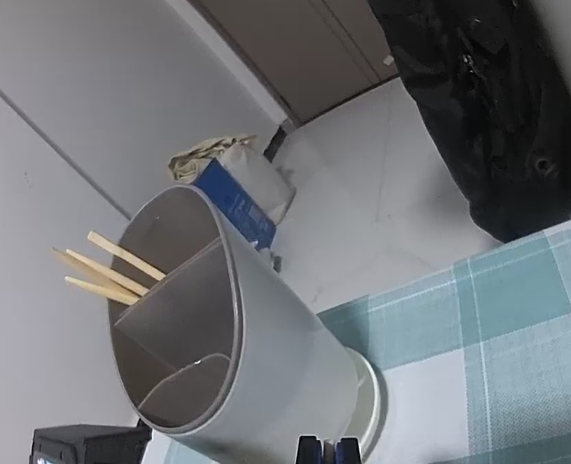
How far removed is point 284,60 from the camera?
244.9 cm

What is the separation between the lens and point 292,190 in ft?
5.956

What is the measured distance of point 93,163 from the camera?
56.62 inches

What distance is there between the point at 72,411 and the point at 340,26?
226.8 cm

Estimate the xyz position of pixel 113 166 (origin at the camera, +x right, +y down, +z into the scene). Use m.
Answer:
(-0.652, -0.277, 1.513)

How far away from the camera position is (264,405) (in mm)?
187

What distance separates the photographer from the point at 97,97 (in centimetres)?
157.3

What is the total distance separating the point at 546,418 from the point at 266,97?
2625mm

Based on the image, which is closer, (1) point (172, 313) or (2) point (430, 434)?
(2) point (430, 434)

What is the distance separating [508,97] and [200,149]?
142.8cm

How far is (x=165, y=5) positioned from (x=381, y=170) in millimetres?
1733

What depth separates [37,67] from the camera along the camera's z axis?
136.9 cm

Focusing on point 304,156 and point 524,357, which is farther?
point 304,156

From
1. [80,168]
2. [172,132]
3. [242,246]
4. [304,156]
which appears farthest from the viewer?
[304,156]

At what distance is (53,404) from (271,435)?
1.085 meters

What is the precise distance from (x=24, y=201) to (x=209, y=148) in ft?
2.378

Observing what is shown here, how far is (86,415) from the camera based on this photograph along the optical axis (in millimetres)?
1046

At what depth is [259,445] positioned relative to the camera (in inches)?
7.67

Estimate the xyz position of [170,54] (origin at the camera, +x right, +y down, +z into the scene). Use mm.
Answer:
(-622, -980, 2077)

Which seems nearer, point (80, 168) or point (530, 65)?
point (530, 65)

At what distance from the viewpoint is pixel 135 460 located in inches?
5.20

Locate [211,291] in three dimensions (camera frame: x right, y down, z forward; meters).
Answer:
(-0.040, 0.031, 0.222)

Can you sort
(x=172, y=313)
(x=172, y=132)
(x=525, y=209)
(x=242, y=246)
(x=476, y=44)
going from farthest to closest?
(x=172, y=132)
(x=525, y=209)
(x=476, y=44)
(x=172, y=313)
(x=242, y=246)
